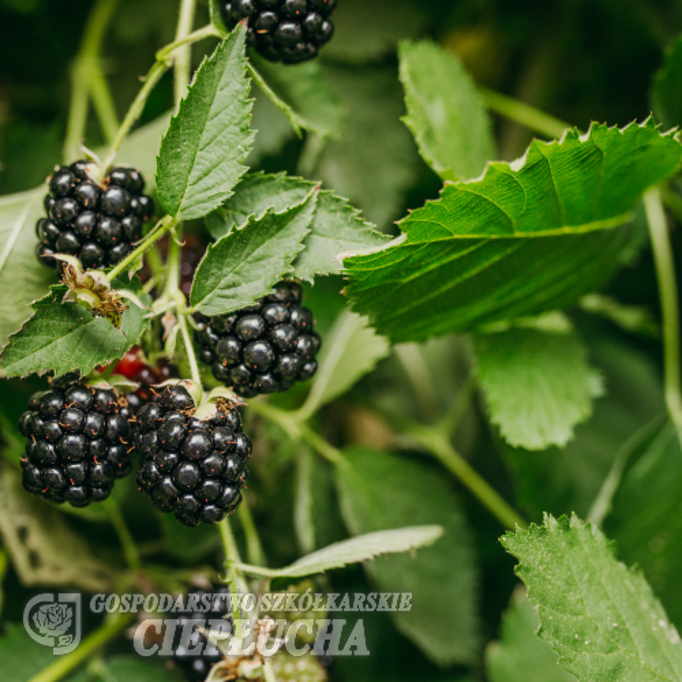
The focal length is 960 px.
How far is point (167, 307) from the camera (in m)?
0.183
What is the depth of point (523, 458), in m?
0.233
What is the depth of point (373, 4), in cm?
25.6
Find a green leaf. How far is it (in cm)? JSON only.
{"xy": [427, 570], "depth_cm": 24.6}
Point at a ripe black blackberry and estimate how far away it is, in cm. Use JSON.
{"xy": [191, 457], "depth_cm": 16.9}
